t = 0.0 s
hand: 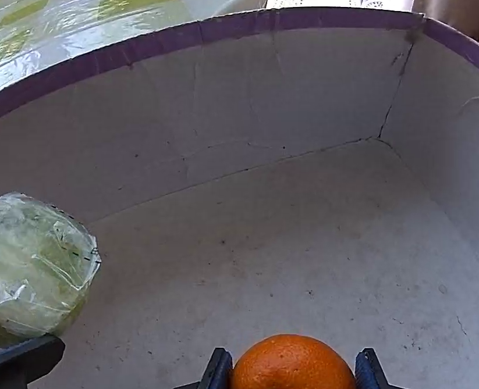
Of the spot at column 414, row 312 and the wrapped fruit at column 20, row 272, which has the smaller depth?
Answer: the wrapped fruit at column 20, row 272
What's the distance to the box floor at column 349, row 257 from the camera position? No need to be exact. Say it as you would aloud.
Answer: twenty-one centimetres
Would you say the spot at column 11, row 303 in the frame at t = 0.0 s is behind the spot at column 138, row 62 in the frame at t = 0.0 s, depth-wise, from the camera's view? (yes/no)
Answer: no
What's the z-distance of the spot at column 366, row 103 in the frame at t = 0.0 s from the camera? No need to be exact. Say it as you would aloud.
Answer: twenty-five centimetres
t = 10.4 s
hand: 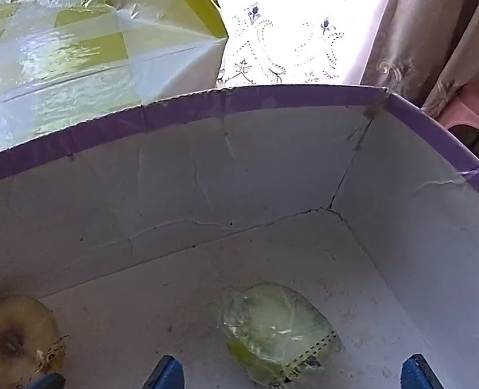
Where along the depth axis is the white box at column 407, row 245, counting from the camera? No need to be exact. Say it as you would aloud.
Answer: twenty-two centimetres
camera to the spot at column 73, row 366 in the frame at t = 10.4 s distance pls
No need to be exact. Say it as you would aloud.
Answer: eighteen centimetres
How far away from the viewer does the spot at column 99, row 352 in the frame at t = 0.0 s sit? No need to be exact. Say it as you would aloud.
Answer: eighteen centimetres
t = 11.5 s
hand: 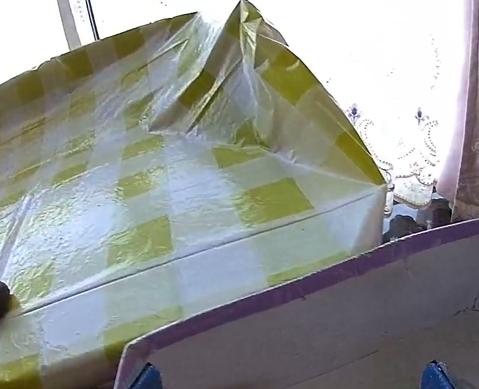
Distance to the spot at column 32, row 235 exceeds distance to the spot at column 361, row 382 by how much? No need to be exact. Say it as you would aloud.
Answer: ten centimetres
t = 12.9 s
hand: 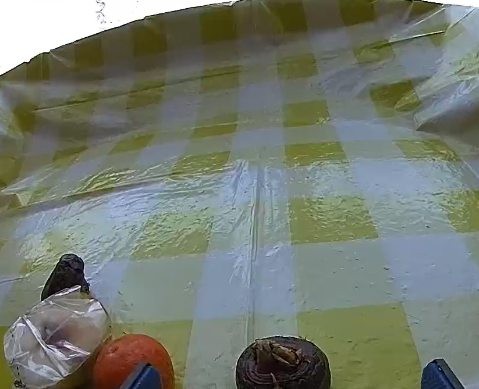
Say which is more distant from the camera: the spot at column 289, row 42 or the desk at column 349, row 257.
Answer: the spot at column 289, row 42
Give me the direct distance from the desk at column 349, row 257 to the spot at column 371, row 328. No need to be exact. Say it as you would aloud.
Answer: five centimetres
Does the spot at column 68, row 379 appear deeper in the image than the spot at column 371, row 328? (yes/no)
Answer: no
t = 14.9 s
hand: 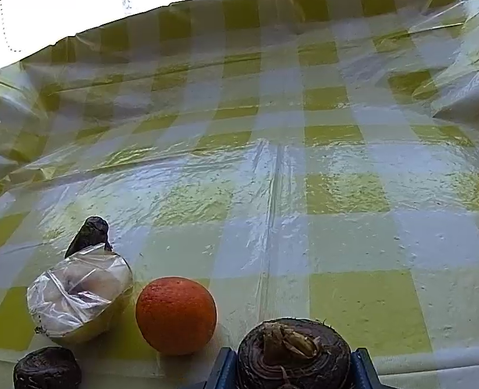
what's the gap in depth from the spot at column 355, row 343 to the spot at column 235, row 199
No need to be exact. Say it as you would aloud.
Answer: twelve centimetres
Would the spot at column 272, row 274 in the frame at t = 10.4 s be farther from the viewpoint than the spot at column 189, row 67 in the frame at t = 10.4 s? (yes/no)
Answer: yes
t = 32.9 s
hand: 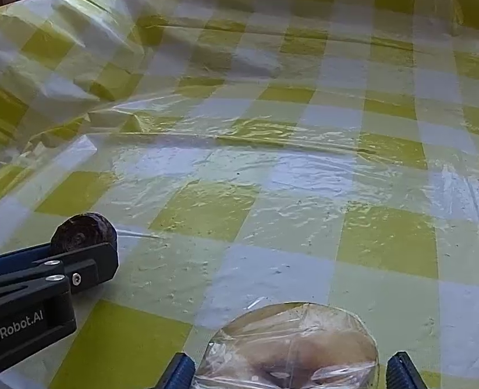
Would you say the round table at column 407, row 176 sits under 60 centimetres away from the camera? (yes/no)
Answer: yes
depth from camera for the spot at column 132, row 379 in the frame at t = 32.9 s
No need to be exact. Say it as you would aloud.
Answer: fourteen centimetres
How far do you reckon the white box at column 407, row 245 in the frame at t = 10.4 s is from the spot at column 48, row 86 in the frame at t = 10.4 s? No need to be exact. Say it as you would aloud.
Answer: twenty-five centimetres
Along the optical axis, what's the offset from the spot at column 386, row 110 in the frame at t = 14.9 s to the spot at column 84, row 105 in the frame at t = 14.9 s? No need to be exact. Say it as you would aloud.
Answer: sixteen centimetres
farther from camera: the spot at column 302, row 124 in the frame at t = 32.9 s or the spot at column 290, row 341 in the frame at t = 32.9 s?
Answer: the spot at column 302, row 124 in the frame at t = 32.9 s
